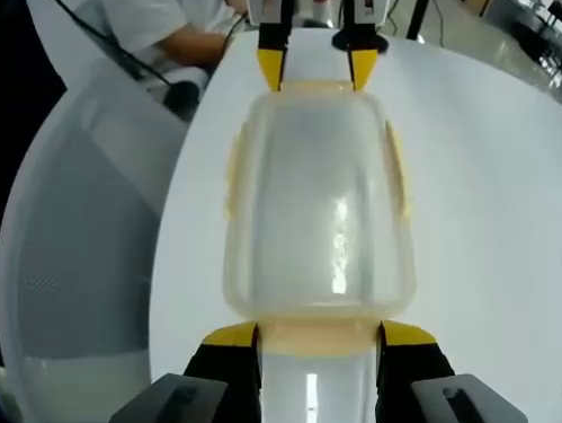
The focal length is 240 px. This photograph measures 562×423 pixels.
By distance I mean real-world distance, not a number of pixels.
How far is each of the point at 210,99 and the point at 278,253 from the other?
0.257 metres

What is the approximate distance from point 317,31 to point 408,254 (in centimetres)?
43.5

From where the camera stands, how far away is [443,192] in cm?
22.6

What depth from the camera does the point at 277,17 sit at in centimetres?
13.4

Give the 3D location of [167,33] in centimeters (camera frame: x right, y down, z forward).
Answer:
(-28.6, -40.6, 39.4)

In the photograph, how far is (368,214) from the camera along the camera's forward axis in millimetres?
179

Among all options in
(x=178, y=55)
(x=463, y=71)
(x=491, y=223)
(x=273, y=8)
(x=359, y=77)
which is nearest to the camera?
(x=273, y=8)

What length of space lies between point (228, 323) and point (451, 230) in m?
0.249

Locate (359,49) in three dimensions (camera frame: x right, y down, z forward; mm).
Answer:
(55, -125, 145)

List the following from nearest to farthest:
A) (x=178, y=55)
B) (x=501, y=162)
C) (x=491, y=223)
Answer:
(x=491, y=223) < (x=501, y=162) < (x=178, y=55)

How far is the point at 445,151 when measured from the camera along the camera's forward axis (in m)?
0.245

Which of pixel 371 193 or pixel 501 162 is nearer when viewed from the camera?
pixel 371 193

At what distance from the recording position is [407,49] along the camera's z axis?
1.099ft

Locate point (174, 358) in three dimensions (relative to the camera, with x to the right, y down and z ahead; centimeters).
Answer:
(-11.7, 14.9, 19.5)

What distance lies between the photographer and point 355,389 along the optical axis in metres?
0.168

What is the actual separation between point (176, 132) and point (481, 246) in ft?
1.348

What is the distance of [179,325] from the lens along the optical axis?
0.207 metres

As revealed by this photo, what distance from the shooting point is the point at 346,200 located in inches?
7.21

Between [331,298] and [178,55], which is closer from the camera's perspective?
[331,298]

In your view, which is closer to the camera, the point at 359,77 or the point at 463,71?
the point at 359,77

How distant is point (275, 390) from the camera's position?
17.7 centimetres

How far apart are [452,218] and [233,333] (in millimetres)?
245

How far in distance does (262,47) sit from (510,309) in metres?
0.377
